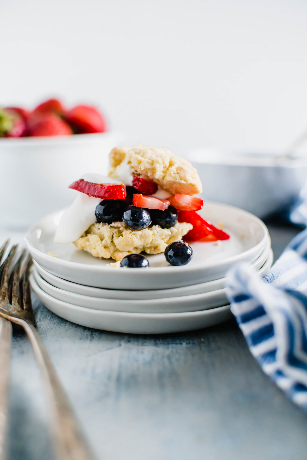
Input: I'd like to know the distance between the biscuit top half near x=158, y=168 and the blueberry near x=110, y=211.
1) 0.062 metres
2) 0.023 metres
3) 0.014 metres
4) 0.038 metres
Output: 4) 0.038 metres
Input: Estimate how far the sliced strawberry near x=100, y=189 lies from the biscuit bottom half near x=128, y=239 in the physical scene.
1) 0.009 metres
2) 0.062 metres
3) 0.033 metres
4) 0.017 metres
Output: 3) 0.033 metres
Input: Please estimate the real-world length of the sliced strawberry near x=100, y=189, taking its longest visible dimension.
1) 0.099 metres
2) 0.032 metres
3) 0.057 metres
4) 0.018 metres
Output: 2) 0.032 metres
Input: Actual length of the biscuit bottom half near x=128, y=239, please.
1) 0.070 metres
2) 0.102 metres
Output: 1) 0.070 metres
